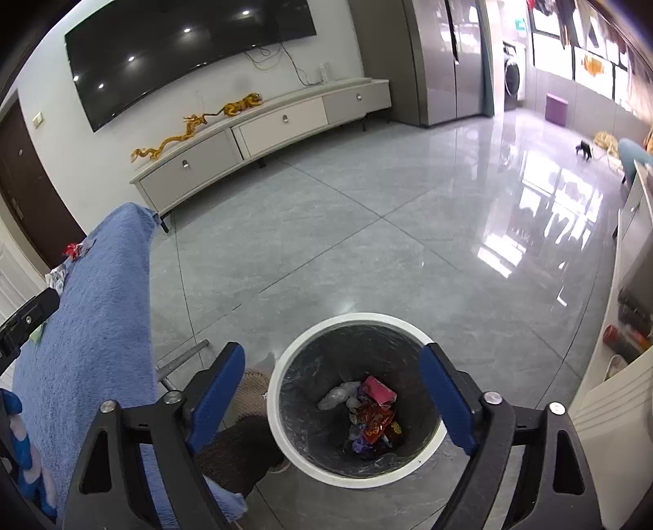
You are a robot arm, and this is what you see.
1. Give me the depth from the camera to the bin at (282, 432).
276 mm.
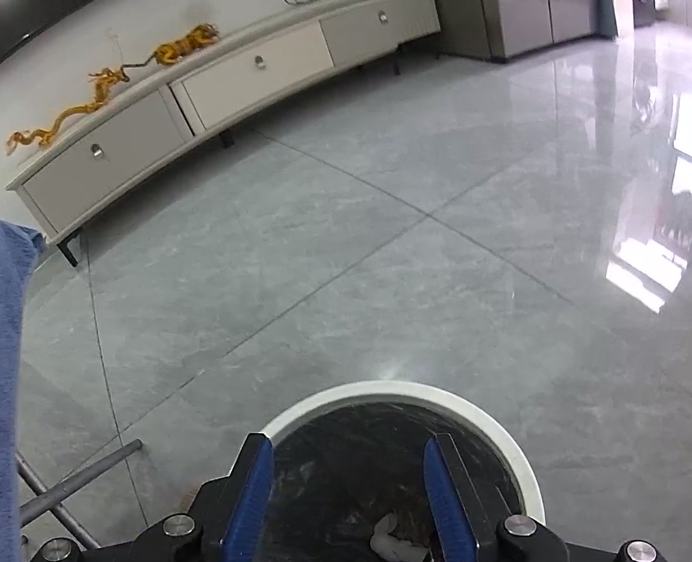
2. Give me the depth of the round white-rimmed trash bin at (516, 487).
245 mm.
